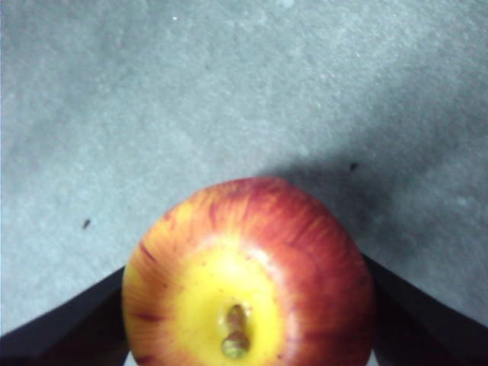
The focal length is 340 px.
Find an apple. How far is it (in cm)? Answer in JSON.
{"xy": [248, 276], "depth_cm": 7.6}
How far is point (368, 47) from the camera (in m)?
0.139
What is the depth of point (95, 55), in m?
0.161
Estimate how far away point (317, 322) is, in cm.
7.3
